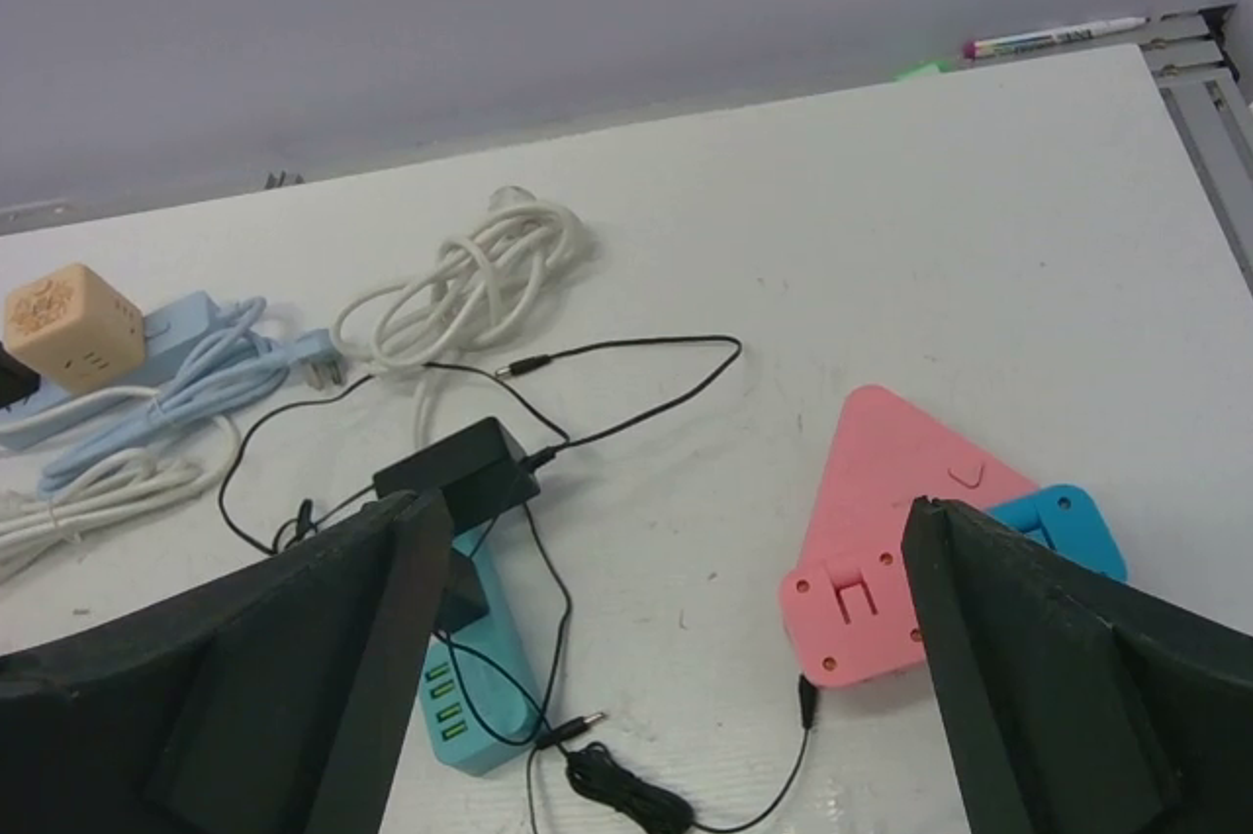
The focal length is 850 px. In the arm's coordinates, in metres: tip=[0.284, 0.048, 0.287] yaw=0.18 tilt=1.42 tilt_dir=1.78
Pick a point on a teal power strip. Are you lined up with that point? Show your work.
Teal power strip: at (463, 746)
Spot straight below the gripper: (813, 761)
Error right in the picture ~ -0.162 m
Error up in the picture ~ 0.007 m
Picture right, in the arm's axes = (cos(yaw), sin(yaw)) = (cos(0.18), sin(0.18)) = (0.984, 0.179)
Picture up, in the arm's axes = (-sin(yaw), cos(yaw)) = (-0.179, 0.984)
Move = error right * picture right + error up * picture up = -0.162 * (0.984, 0.179) + 0.007 * (-0.179, 0.984) = (-0.161, -0.022) m
New position = tip + move = (0.284, 0.048) + (-0.161, -0.022) = (0.123, 0.026) m
Distance to move = sqrt((-0.161)**2 + (-0.022)**2) = 0.162 m
Lined up (within 0.02 m)? 0.162 >= 0.02, so no
